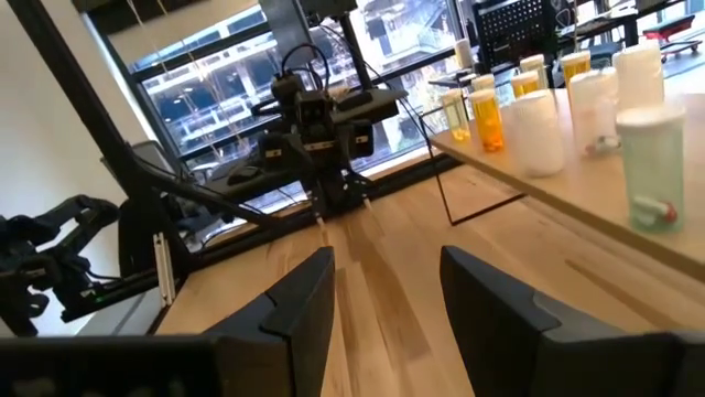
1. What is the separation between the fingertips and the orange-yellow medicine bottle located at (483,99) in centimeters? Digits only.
34.0
